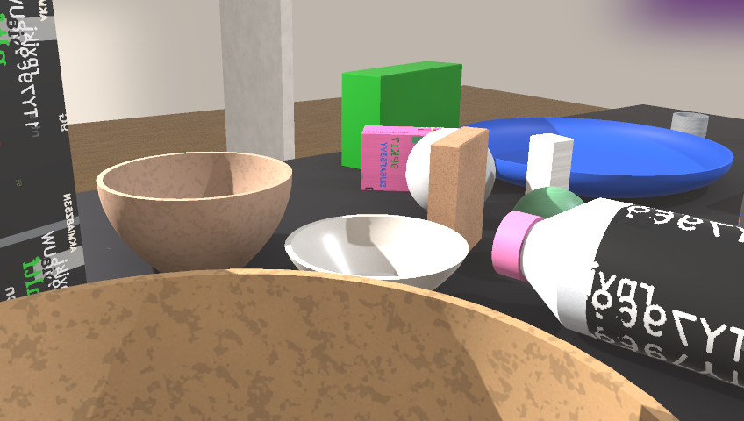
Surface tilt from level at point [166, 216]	81°
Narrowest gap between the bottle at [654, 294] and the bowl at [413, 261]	1.1 centimeters
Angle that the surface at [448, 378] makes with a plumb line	4°
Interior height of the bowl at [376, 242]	2.3 centimeters
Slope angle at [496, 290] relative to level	0°
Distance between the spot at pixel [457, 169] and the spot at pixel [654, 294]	12.1 centimeters
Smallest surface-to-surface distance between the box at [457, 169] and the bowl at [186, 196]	7.0 centimeters
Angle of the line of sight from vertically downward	72°
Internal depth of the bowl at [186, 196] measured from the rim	4.1 centimeters
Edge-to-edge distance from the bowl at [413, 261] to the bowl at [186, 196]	1.5 centimeters
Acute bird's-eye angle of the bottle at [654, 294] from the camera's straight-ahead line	50°
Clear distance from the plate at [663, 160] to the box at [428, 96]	1.8 centimeters
